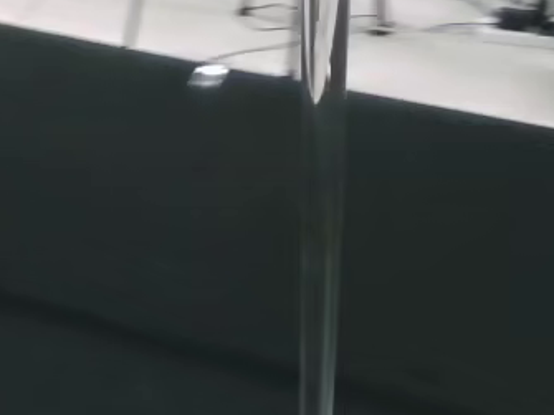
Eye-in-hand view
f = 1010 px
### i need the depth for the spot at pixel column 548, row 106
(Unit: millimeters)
2366 millimeters

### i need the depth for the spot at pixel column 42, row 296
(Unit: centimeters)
60.8 centimeters

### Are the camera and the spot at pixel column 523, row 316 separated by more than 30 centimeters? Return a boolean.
true

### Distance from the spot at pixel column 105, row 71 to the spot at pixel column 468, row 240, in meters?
0.335 meters

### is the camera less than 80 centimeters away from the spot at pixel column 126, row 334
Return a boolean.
true

